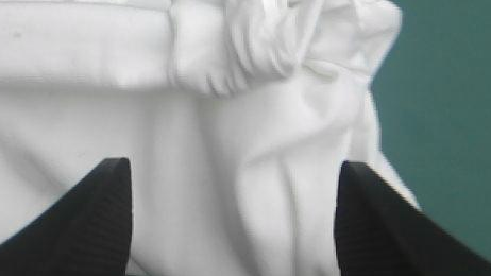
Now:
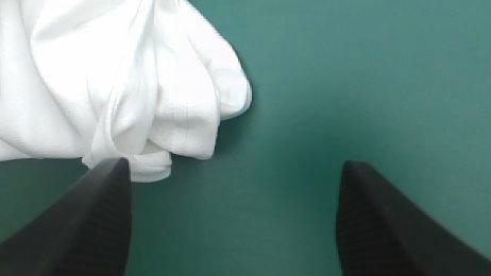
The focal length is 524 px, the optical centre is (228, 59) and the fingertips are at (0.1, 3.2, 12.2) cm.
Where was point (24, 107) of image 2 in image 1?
[177, 229]
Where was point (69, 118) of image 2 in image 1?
[260, 262]
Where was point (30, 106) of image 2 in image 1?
[184, 229]
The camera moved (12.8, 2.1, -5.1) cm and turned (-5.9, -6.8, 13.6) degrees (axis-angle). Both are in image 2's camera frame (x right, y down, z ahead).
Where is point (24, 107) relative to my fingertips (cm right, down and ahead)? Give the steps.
In image 1: (177, 229)
Lens distortion: small
Without the rotation = (177, 229) rotated by (5.9, 6.8, -13.6) degrees = (273, 171)
Parallax in x = 273 - 24 = 249 px
Pixels from centre = 273 - 228 = 45 px
Depth = (focal length × move right - pixels from centre × move ahead) / parallax = (524 × 12.8 - 45 × (-5.1)) / 249 = (6707.2 - (-229.5)) / 249 = 6936.7 / 249 = 27.9 cm
Right of the camera = (x - centre x) × depth / focal length = (24 - 228) × 27.9 / 524 = -10.9 cm
Down from the camera = (y - centre y) × depth / focal length = (107 - 59) × 27.9 / 524 = 2.6 cm
Offset = (right, down, depth) - fingertips = (-10.9, 2.6, 27.9) - (0.1, 3.2, 12.2) = (-11.0, -0.6, 15.7) cm
Would closing now pinch that exact spot? no
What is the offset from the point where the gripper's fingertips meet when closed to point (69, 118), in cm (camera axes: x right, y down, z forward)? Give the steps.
In image 1: (260, 262)
Lens distortion: small
Without the rotation = (260, 262) rotated by (5.9, 6.8, -13.6) degrees = (361, 186)
Parallax in x = 361 - 69 = 292 px
Pixels from centre = 361 - 228 = 133 px
Depth = (focal length × move right - pixels from centre × move ahead) / parallax = (524 × 12.8 - 133 × (-5.1)) / 292 = (6707.2 - (-678.3)) / 292 = 7385.5 / 292 = 25.3 cm
Right of the camera = (x - centre x) × depth / focal length = (69 - 228) × 25.3 / 524 = -7.7 cm
Down from the camera = (y - centre y) × depth / focal length = (118 - 59) × 25.3 / 524 = 2.8 cm
Offset = (right, down, depth) - fingertips = (-7.7, 2.8, 25.3) - (0.1, 3.2, 12.2) = (-7.8, -0.4, 13.1) cm
Would closing now pinch that exact spot? no
